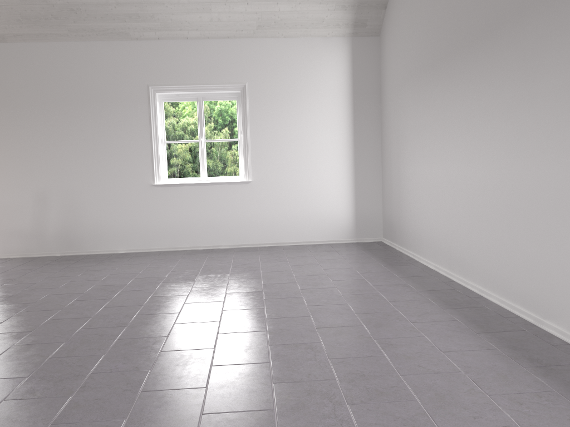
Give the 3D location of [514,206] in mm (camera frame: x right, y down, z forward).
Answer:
(1496, -45, 3216)

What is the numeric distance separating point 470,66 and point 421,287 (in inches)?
69.4

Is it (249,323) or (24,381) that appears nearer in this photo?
(24,381)

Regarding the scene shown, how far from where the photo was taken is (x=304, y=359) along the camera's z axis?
8.47 ft

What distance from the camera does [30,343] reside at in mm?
2979

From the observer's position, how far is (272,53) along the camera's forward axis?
20.4ft

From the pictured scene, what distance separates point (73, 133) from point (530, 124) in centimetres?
519

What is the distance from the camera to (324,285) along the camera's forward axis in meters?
4.18

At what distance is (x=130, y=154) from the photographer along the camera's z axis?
6205 mm

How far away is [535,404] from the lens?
2.02 metres

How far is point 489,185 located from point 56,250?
5165 mm

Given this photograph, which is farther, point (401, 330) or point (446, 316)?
point (446, 316)

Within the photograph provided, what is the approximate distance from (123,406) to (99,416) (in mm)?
112

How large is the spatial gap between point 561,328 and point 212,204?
173 inches

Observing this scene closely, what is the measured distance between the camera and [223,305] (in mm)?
3681

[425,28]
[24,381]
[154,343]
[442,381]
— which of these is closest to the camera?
[442,381]

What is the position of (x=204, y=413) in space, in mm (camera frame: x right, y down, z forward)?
(-335, 829, 2040)

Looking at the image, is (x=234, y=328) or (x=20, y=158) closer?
(x=234, y=328)

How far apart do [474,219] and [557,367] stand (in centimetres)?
160

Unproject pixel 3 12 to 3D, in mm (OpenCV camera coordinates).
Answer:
(-3204, -2291, 5620)

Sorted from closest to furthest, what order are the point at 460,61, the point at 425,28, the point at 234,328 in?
the point at 234,328
the point at 460,61
the point at 425,28

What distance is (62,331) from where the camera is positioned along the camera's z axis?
3193mm

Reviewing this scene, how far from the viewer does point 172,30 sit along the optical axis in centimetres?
600
